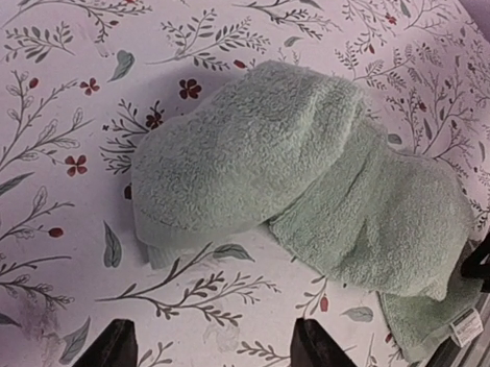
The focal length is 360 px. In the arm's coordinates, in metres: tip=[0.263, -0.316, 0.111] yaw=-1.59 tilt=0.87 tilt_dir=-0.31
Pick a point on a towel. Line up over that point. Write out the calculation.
Towel: pixel (283, 150)
Spot straight below the gripper: (155, 312)
Error right in the picture ≈ 0.038 m
Error up in the picture ≈ 0.071 m
Picture right, in the arm's axes = (cos(yaw), sin(yaw)) = (cos(-1.59), sin(-1.59)) = (-0.019, -1.000)
Picture up, in the arm's axes = (-sin(yaw), cos(yaw)) = (1.000, -0.019)
Move = error right · picture right + error up · picture up = 0.038 · (-0.019, -1.000) + 0.071 · (1.000, -0.019) = (0.070, -0.039) m
Target = tip + move = (0.263, -0.316) + (0.070, -0.039) = (0.333, -0.355) m
Length of the move = √(0.070² + (-0.039)²) = 0.080 m
Already lined up (within 0.02 m)? 0.080 ≥ 0.02, so no
